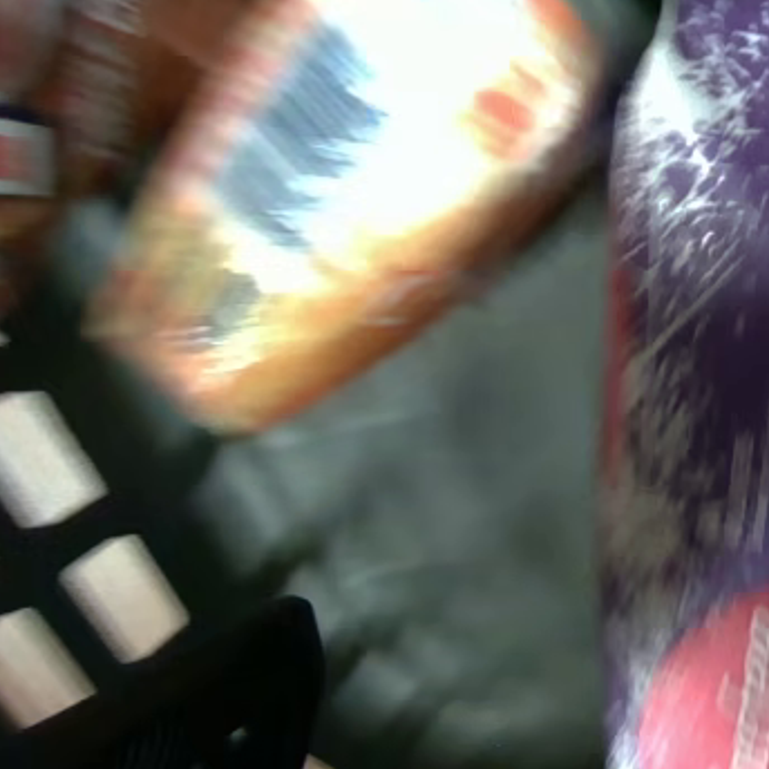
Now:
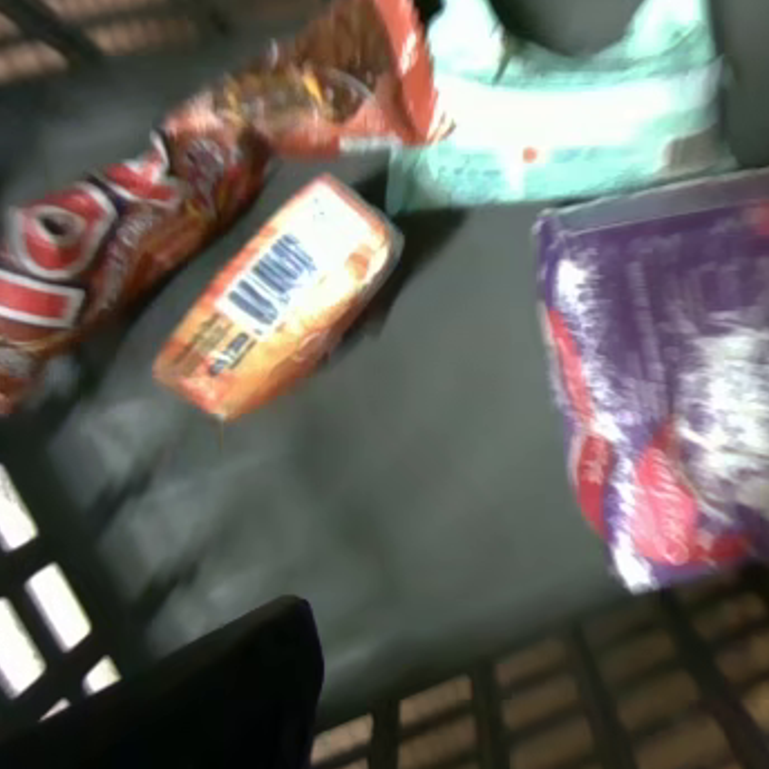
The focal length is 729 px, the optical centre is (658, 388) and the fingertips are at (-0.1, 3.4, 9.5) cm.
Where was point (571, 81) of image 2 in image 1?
out of view
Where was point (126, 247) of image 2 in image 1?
[113, 32]
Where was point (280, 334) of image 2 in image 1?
[328, 278]
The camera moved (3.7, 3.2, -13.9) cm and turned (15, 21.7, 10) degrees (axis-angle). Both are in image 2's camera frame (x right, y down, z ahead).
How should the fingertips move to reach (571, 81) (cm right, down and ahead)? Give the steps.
Same point in image 1: out of view, so can't triangulate
Depth: about 22.8 cm
Right of the camera = (x - centre x) * depth / focal length = (571 - 658) * 22.8 / 729 = -2.7 cm
Down from the camera = (y - centre y) * depth / focal length = (81 - 388) * 22.8 / 729 = -9.6 cm
From the fingertips = (right, down, depth) - fingertips = (-2.7, -9.6, 22.8) - (-0.1, 3.4, 9.5) = (-2.6, -13.0, 13.3) cm
Between the fingers? no
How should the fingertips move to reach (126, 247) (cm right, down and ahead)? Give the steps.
Same point in image 1: (113, 32)
Lens distortion: small
Without the rotation = (113, 32) rotated by (-15, -21.7, -10) degrees = (-496, 294)
Parallax in x = -496 - 126 = -622 px
Pixels from centre = -496 - 658 = -1154 px
Depth = (focal length * move right - pixels from centre * move ahead) / parallax = (729 * 3.7 - (-1154) * (-13.9)) / (-622) = (2697.3 - 16040.6) / (-622) = -13343.3 / (-622) = 21.5 cm
Right of the camera: about -16.0 cm
Down from the camera: about -4.2 cm
From the fingertips = (right, down, depth) - fingertips = (-16.0, -4.2, 21.5) - (-0.1, 3.4, 9.5) = (-15.9, -7.6, 12.0) cm
Between the fingers? no
